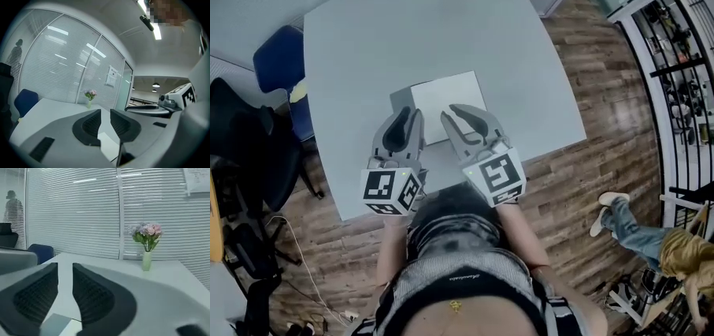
1. Can you measure the point at column 159, row 205 to the point at column 91, row 285?
[1] 0.903m
[2] 1.946m
1
2. Kindly provide the distance between the point at column 156, row 236 and the point at column 59, row 298.
[1] 2.404m
[2] 4.754m
[3] 1.216m
[4] 0.615m
4
3. Report the depth value at the point at column 156, row 236.
[1] 0.683m
[2] 0.366m
1
4. Depth of the point at column 159, row 205 from the viewer?
[1] 1.763m
[2] 0.801m
2
5. Checking: how far is the point at column 59, row 247 from the point at column 136, row 186?
[1] 0.505m
[2] 0.896m
2
